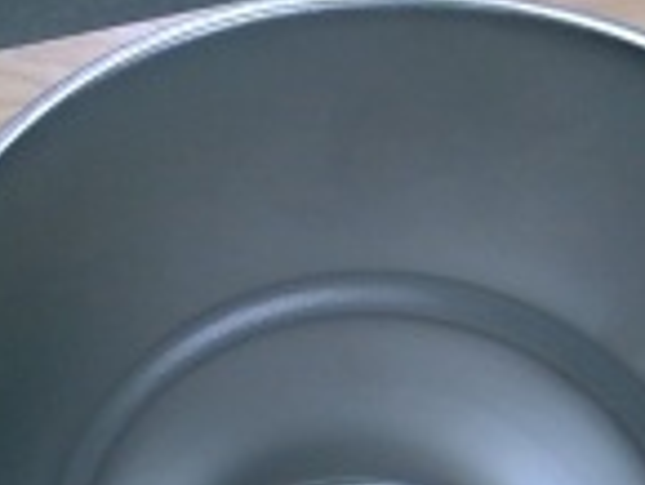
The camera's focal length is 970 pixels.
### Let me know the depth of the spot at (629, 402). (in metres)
0.109 metres

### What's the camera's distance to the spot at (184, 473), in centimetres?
11.8 centimetres

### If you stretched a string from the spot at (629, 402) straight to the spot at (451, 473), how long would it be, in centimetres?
2.9 centimetres

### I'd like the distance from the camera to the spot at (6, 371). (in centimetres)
8.7 centimetres

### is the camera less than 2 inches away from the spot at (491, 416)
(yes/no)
No

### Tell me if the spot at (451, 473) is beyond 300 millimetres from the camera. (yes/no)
No

